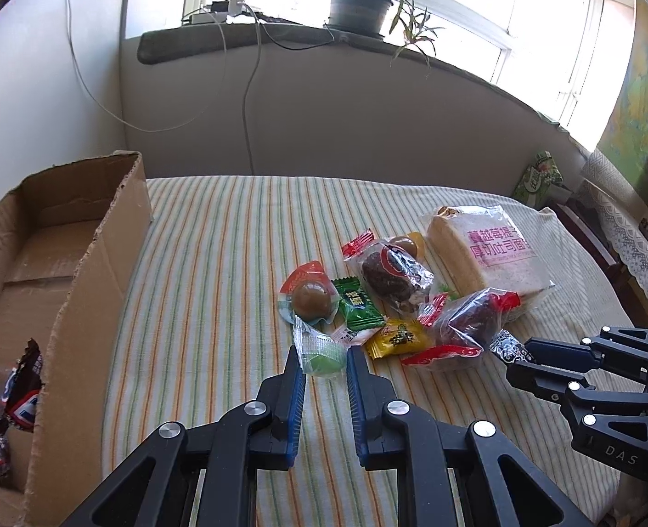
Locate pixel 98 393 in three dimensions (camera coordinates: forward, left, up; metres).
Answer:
(0.099, 0.117, -0.065)

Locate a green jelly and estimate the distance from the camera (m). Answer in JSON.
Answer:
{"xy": [320, 359], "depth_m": 0.107}

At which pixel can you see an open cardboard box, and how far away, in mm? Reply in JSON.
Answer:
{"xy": [98, 270], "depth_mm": 113}

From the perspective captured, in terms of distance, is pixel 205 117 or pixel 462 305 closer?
pixel 462 305

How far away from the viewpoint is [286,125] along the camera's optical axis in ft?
1.84

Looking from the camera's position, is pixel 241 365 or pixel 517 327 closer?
pixel 241 365

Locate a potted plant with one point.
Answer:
(358, 8)

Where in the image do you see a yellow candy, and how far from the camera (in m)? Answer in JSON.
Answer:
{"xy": [398, 338], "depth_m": 0.165}

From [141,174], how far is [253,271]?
0.12 metres

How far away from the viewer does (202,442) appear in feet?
0.20

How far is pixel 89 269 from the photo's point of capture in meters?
0.10

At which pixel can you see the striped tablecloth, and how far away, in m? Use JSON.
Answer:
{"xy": [212, 270], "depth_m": 0.189}

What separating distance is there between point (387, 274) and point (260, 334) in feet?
0.29

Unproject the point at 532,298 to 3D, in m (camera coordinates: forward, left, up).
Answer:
(0.190, -0.176, -0.026)

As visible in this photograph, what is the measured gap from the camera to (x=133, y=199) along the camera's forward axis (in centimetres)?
16.3

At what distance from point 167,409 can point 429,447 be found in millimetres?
126

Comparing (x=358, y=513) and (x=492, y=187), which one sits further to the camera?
(x=492, y=187)

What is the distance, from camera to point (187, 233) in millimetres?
212

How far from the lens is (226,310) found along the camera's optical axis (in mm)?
169

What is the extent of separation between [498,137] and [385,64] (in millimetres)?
416

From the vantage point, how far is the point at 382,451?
0.209 ft

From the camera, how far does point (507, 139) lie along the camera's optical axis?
66.8 centimetres
